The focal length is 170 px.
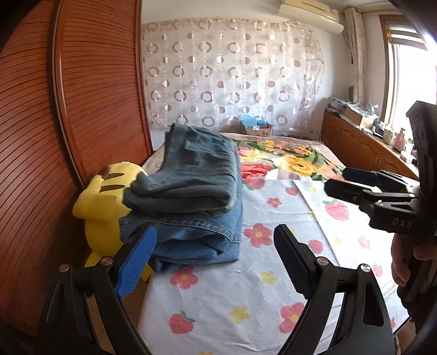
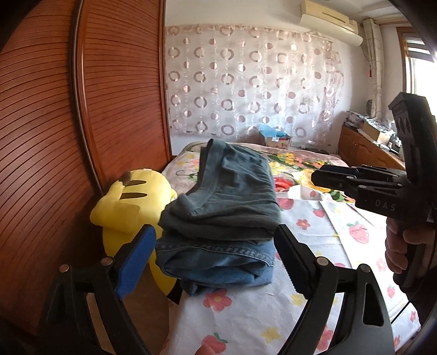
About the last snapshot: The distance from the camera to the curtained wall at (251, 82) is 1581 mm.
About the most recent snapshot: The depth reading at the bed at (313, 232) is 301 mm.
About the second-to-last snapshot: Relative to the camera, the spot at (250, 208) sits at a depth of 332 mm.
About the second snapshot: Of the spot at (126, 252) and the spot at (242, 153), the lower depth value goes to the spot at (126, 252).
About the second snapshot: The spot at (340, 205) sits 362 mm from the camera.
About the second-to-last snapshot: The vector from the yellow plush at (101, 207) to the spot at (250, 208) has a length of 361 mm.
